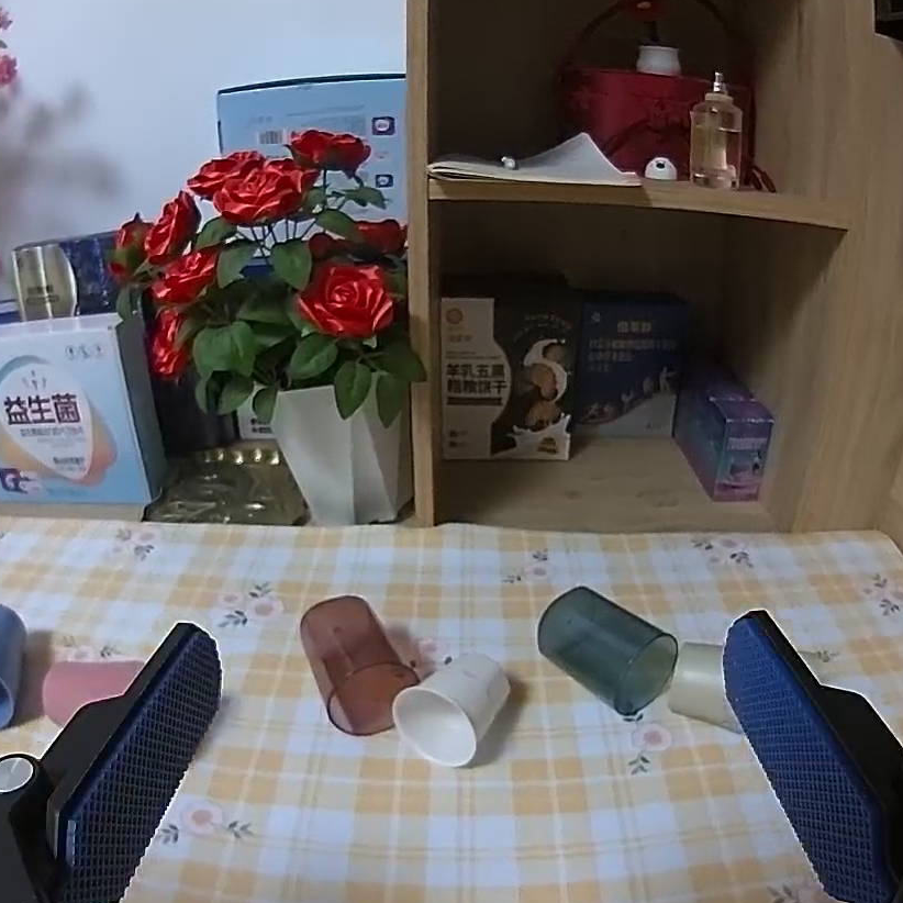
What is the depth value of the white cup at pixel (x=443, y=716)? 44.4 cm
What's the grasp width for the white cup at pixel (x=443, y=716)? 5.4 cm
